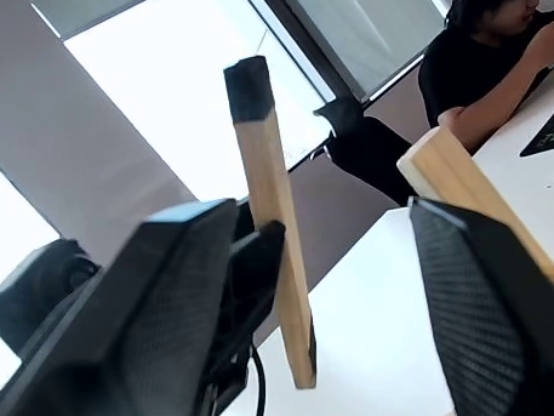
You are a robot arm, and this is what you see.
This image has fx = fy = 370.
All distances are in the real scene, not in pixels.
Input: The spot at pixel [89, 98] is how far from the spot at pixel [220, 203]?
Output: 159 centimetres
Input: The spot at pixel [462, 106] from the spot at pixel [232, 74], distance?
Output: 99 centimetres
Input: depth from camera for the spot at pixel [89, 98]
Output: 147 centimetres
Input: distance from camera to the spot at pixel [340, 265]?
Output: 84 centimetres
